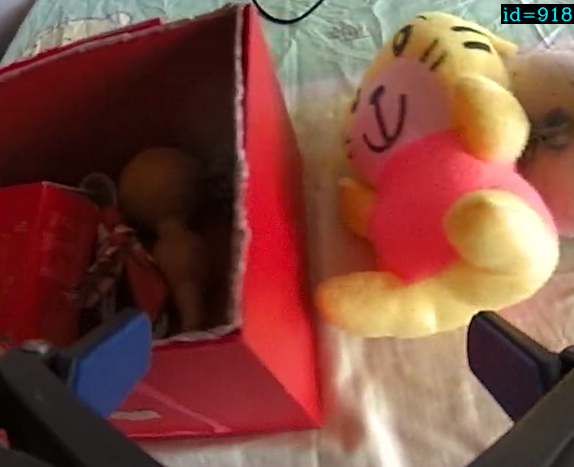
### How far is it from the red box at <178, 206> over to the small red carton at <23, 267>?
Somewhere around 10.1 centimeters.

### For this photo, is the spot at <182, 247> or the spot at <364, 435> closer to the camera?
Going with the spot at <364, 435>.

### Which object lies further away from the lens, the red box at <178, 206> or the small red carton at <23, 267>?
The farther one is the red box.

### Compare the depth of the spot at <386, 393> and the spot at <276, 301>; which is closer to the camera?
The spot at <276, 301> sits closer.

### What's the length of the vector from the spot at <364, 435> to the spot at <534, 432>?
Estimated: 22.4 centimeters.

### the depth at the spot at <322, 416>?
Looks like 29.2 centimeters.

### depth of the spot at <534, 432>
That's 7.1 centimeters.

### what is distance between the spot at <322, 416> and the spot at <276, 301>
It's about 8.9 centimeters.

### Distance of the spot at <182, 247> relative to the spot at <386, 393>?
It's about 14.0 centimeters.

